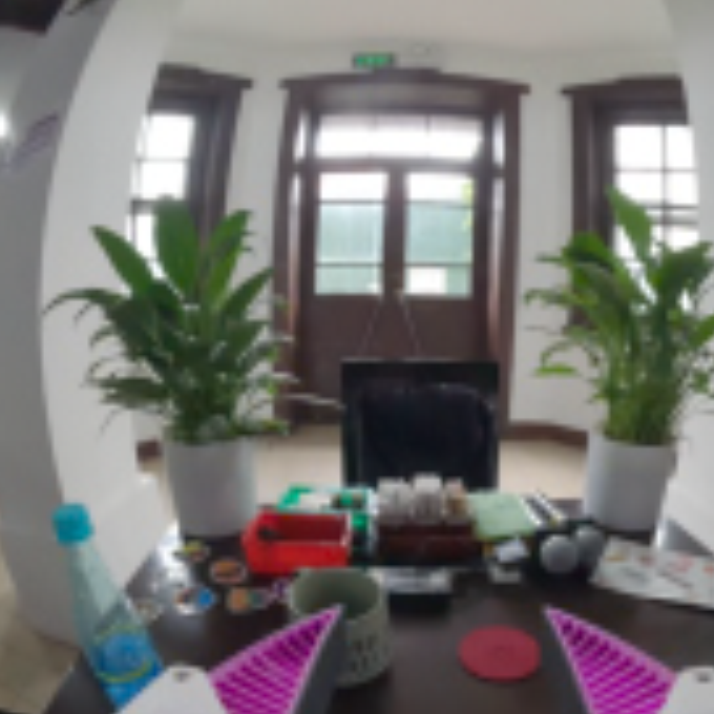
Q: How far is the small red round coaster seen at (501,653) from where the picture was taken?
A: 38.6 cm
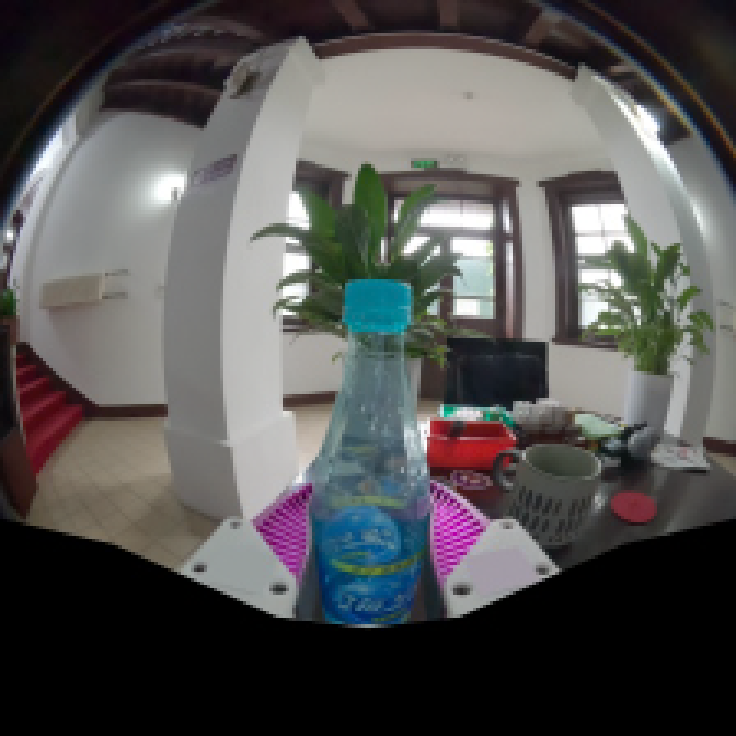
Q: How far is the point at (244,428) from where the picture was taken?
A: 114.5 cm
